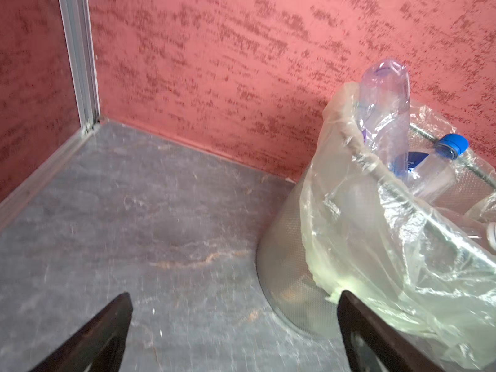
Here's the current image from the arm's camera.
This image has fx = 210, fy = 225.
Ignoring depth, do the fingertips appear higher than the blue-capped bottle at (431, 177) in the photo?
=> No
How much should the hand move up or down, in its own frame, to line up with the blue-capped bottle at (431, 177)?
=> Down by 5.0 centimetres
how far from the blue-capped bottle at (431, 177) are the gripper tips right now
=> Around 39.6 centimetres
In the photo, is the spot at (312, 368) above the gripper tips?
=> No
